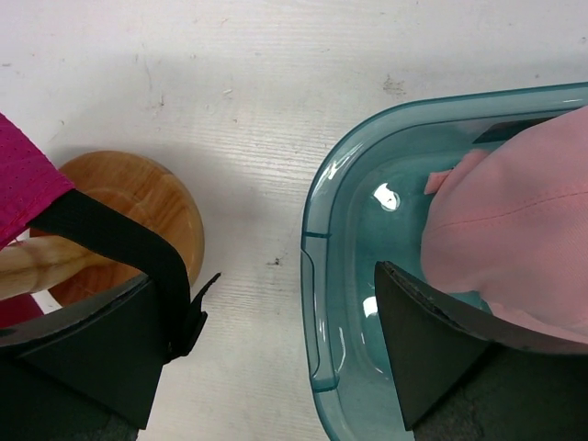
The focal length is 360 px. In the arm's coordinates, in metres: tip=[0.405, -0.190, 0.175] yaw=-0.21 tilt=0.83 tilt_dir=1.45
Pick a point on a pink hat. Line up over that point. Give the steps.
Pink hat: pixel (505, 234)
Where the gripper would land: (297, 245)
Gap right in the image ≈ 0.111 m
Gap up in the image ≈ 0.010 m
Image right, in the arm's axes = (cos(yaw), sin(yaw)) = (cos(-0.21), sin(-0.21)) = (0.978, -0.208)
Image up, in the arm's axes = (-sin(yaw), cos(yaw)) = (0.208, 0.978)
Move = gap right × image right + gap up × image up = 0.111 × (0.978, -0.208) + 0.010 × (0.208, 0.978) = (0.111, -0.013) m
New position = tip + move = (0.405, -0.190) + (0.111, -0.013) = (0.516, -0.203) m
Length of the move = √(0.111² + (-0.013)²) = 0.112 m
Lined up before moving (within 0.02 m)? 0.112 ≥ 0.02, so no
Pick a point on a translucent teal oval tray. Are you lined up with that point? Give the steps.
Translucent teal oval tray: pixel (366, 209)
Where the gripper would land: (297, 245)
Gap right in the image ≈ 0.048 m
Gap up in the image ≈ 0.021 m
Image right, in the arm's axes = (cos(yaw), sin(yaw)) = (cos(-0.21), sin(-0.21)) = (0.978, -0.208)
Image up, in the arm's axes = (-sin(yaw), cos(yaw)) = (0.208, 0.978)
Move = gap right × image right + gap up × image up = 0.048 × (0.978, -0.208) + 0.021 × (0.208, 0.978) = (0.051, 0.011) m
New position = tip + move = (0.405, -0.190) + (0.051, 0.011) = (0.456, -0.179) m
Length of the move = √(0.051² + 0.011²) = 0.052 m
Lined up (within 0.02 m)? 0.052 ≥ 0.02, so no
